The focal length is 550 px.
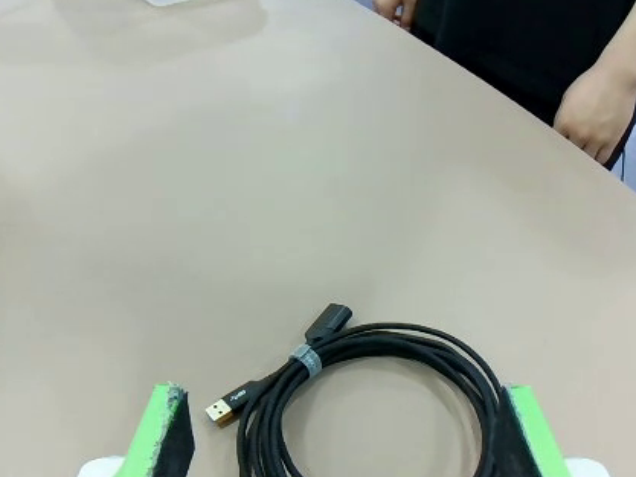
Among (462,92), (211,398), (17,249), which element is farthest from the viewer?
(462,92)

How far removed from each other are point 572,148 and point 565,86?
0.658 feet

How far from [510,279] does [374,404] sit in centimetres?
14.4

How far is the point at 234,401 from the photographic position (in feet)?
1.006

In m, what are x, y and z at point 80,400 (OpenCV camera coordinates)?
(-0.148, 0.099, 0.309)

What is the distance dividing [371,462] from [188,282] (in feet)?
0.575

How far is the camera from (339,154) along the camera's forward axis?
1.561ft

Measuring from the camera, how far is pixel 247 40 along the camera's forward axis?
0.626m

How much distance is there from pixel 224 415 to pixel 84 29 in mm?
585

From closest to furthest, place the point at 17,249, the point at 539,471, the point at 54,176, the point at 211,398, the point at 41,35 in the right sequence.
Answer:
the point at 539,471, the point at 211,398, the point at 17,249, the point at 54,176, the point at 41,35

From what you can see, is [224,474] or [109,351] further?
[109,351]

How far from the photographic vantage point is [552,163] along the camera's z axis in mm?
482

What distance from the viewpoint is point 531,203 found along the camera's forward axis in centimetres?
44.2

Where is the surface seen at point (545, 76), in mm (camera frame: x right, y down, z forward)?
(296, -214, 659)

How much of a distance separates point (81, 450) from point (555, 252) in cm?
36.5

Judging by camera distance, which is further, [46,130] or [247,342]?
[46,130]

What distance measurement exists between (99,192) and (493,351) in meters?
0.332

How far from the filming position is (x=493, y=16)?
65.5 centimetres

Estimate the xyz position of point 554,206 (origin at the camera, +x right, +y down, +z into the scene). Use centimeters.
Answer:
(20.2, -2.9, 44.1)

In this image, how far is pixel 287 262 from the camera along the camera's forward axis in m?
0.391

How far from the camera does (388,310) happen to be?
365 mm

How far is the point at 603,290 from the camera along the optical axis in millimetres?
381

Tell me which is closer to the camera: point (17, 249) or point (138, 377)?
point (138, 377)
